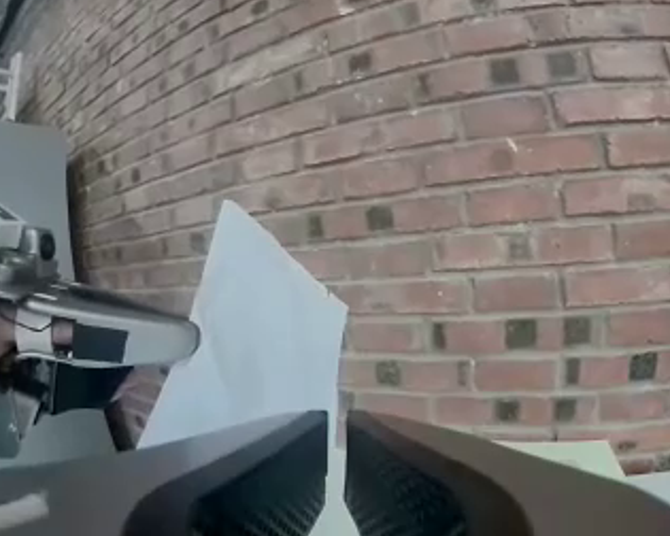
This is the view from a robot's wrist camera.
**Question:** Which lies at the greater depth: the spot at pixel 466,379 or the spot at pixel 98,137? Reply in plain English.
**Answer:** Farther: the spot at pixel 98,137

**Question:** Which lies at the greater depth: the spot at pixel 220,37 or the spot at pixel 90,143? Reply in plain English.
**Answer:** Farther: the spot at pixel 90,143

**Question:** Which lies at the greater depth: the spot at pixel 275,126 or the spot at pixel 96,154? Reply in plain English.
**Answer:** Farther: the spot at pixel 96,154

**Question:** Between the spot at pixel 90,143 and the spot at pixel 56,396, what's the distance, in meters? Reply in plain English.
**Answer:** It comes to 0.866 meters.

**Question:** Camera-to-spot at pixel 56,396 range, in meters? Reply in plain English.
**Answer:** Maybe 0.166 meters.

**Question:** What is the true 3D distance from the spot at pixel 275,126 to the spot at pixel 98,137, in meters? Reply in plain English.
**Answer:** Approximately 0.588 meters.

**Question:** What's the as-the-crow-flies distance from the spot at pixel 466,379 to the spot at pixel 96,154, in meters? Reply in plain English.
**Answer:** ~0.996 meters

